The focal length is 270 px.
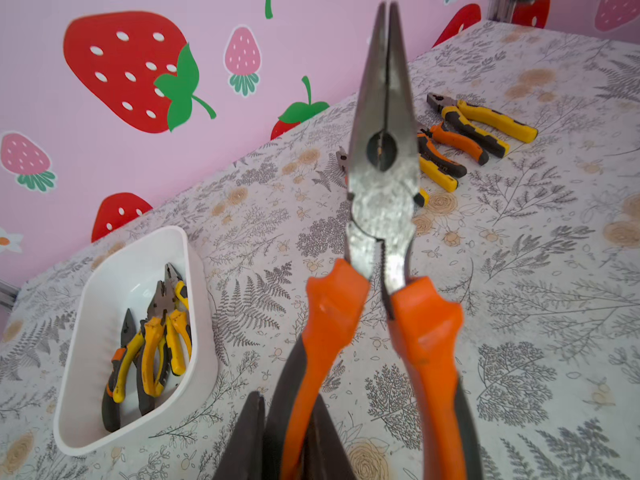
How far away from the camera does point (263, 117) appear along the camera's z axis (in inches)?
21.12

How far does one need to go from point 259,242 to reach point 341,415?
22.5 centimetres

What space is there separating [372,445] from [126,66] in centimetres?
57.5

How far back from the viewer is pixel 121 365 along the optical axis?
280 mm

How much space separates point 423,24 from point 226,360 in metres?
0.672

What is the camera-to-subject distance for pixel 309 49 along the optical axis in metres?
0.509

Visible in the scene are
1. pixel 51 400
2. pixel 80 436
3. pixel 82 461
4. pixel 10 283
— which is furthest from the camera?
pixel 10 283

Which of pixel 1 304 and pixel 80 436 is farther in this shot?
pixel 1 304

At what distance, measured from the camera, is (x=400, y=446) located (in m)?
0.216

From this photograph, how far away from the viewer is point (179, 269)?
0.388 meters

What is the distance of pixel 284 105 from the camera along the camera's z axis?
54.1cm

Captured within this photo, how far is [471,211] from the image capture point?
322 millimetres

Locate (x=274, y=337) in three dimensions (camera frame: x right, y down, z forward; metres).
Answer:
(-0.052, 0.101, 0.291)

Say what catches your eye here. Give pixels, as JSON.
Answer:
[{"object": "orange-handled pliers", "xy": [381, 199]}]

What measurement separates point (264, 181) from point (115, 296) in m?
0.280

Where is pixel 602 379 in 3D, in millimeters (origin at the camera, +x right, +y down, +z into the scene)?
(204, 96, 216)

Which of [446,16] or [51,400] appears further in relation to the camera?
[446,16]

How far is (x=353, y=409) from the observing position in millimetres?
237
